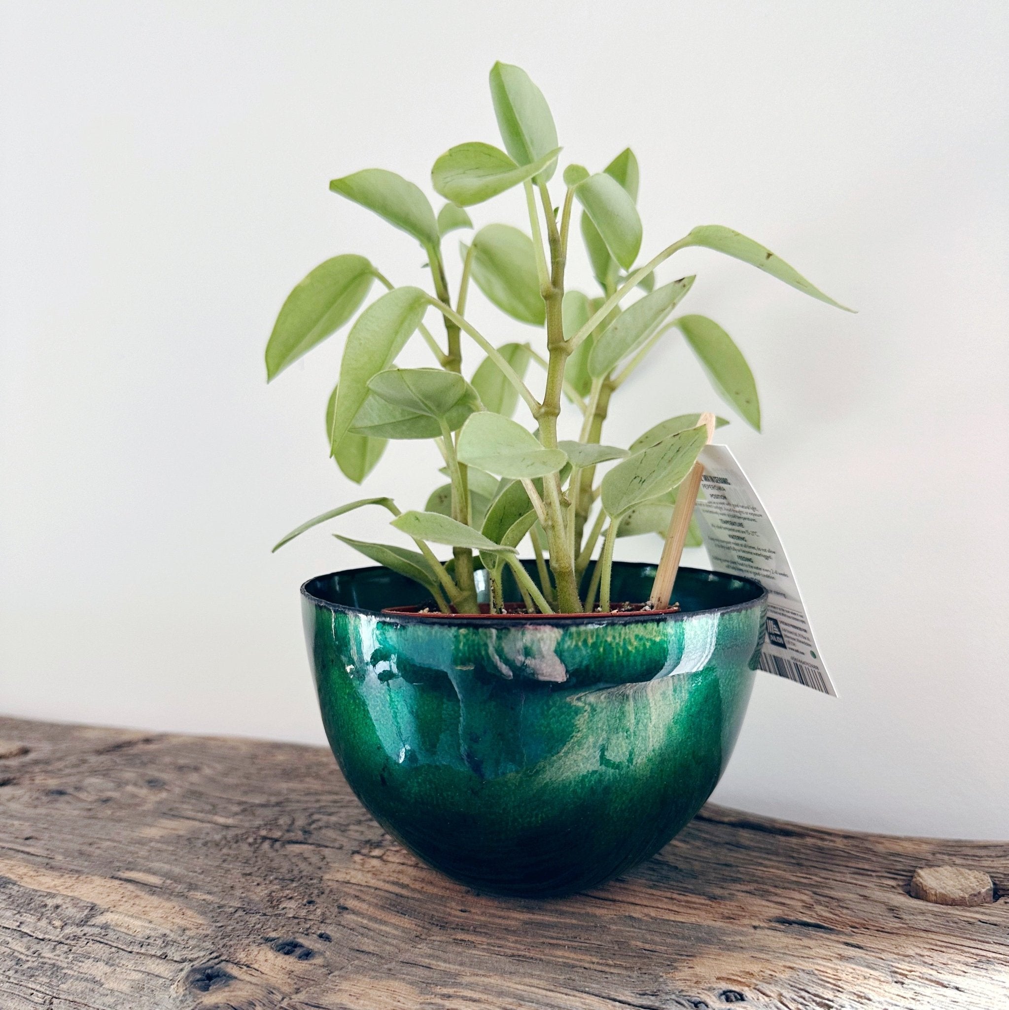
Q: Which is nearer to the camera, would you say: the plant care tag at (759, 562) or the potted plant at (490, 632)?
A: the potted plant
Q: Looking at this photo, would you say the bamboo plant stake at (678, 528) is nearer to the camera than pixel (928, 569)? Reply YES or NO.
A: YES
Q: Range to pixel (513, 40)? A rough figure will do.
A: 62cm
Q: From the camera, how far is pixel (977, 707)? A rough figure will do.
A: 55cm
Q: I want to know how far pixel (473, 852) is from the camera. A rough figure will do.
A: 43cm
